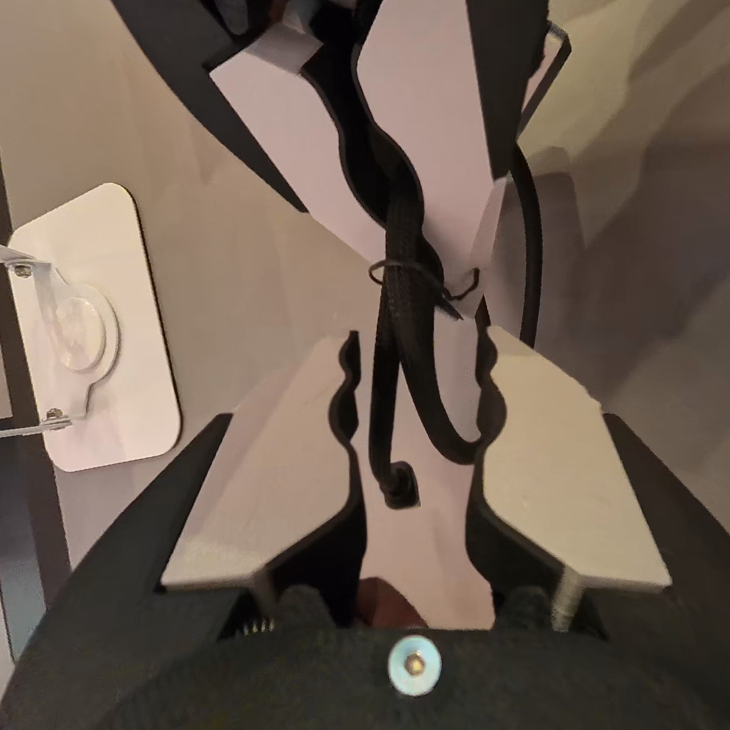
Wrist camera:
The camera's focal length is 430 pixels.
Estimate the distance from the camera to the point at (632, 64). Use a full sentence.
Looking through the camera, the point at (632, 64) is about 20.9 centimetres away.
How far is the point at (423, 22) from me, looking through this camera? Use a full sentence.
The depth of the point at (423, 22) is 8.0 centimetres.
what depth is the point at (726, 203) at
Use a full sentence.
The point at (726, 203) sits 19.4 centimetres from the camera.
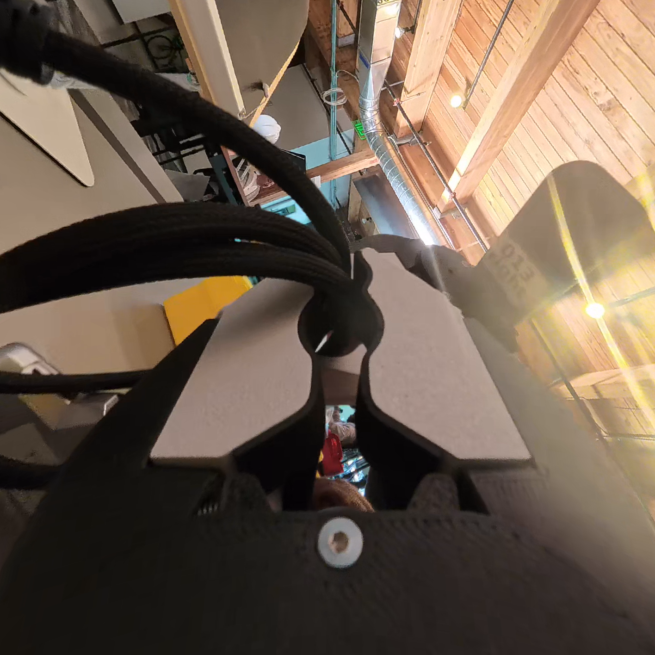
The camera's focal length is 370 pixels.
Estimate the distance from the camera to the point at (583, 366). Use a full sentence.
Looking through the camera, the point at (583, 366) is about 383.7 centimetres away.
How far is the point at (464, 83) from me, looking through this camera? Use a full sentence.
The depth of the point at (464, 83) is 364.7 centimetres.
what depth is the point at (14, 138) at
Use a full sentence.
The point at (14, 138) sits 28.1 centimetres from the camera.
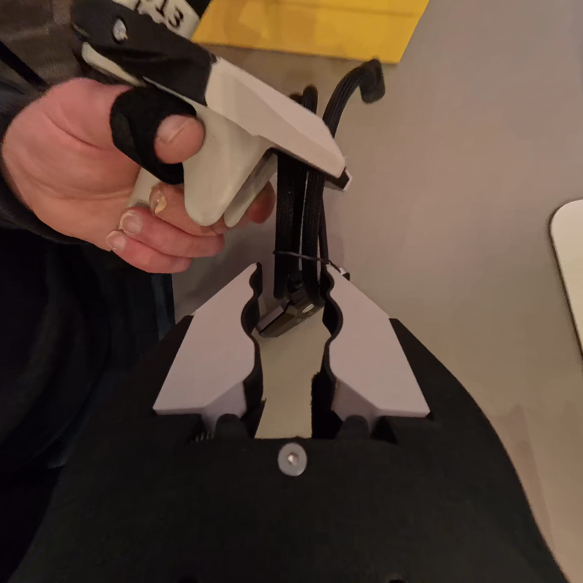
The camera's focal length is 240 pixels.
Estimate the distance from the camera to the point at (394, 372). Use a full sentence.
Looking through the camera, the point at (394, 372) is about 7.3 centimetres away.
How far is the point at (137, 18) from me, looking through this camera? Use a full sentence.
The depth of the point at (137, 18) is 8.4 centimetres.
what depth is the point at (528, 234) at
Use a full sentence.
The point at (528, 234) sits 25.6 centimetres from the camera.
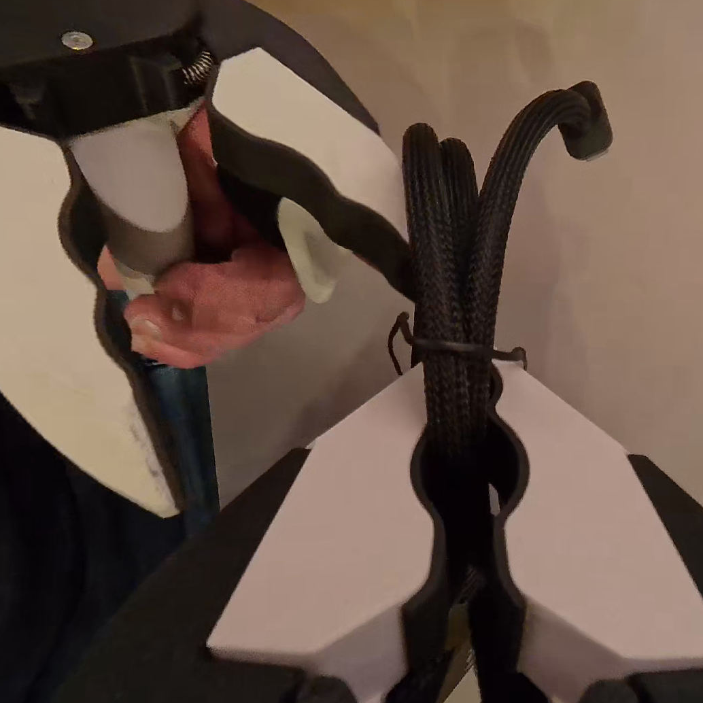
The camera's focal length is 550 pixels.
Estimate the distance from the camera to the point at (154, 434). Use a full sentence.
Looking through the camera, the point at (154, 434) is about 10.6 centimetres away.
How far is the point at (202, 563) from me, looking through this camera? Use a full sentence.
The depth of the point at (202, 563) is 7.8 centimetres.
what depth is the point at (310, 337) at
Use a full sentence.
The point at (310, 337) sits 30.3 centimetres from the camera.
